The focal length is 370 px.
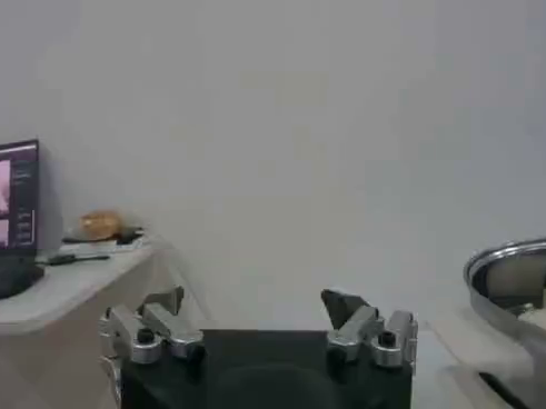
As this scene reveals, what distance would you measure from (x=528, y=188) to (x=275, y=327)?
0.51 meters

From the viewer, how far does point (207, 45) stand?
2.279ft

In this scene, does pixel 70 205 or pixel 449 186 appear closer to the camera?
pixel 449 186

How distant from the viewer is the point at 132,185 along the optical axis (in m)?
0.75

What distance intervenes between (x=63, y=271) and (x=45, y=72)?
1.493 feet

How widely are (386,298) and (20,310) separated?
59.8 cm

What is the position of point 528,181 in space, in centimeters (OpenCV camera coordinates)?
(41.3, -3.7, 63.5)

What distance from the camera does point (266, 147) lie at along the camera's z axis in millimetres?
703

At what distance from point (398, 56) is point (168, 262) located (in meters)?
0.59

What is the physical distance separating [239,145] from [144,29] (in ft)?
1.00

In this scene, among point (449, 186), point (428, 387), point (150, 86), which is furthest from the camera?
point (150, 86)

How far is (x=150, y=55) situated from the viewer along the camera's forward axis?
2.346 feet

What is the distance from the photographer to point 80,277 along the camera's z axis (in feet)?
1.85

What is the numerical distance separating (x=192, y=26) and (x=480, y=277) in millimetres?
632

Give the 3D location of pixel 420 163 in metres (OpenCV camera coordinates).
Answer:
(0.254, -0.070, 0.663)

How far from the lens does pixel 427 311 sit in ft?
2.27

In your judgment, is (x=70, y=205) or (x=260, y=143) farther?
(x=70, y=205)

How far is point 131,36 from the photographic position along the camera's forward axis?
716mm

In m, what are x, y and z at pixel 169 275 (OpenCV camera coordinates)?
(-0.222, 0.151, 0.766)

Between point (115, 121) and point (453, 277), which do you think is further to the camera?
point (115, 121)

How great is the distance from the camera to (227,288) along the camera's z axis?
2.462 ft

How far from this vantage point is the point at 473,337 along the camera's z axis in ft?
1.01

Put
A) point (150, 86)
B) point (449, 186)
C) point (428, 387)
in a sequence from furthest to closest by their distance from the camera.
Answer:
point (150, 86), point (449, 186), point (428, 387)
